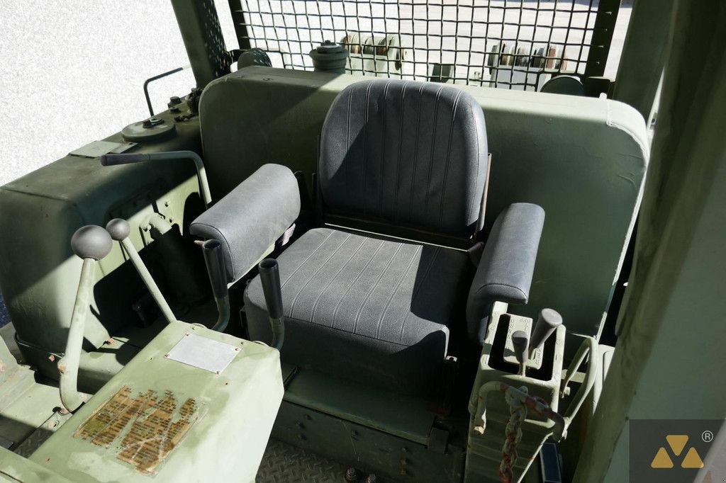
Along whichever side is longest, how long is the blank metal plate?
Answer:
0.11 meters
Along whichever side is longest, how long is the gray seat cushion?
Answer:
0.52 meters
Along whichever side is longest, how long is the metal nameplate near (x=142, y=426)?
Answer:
0.21 meters
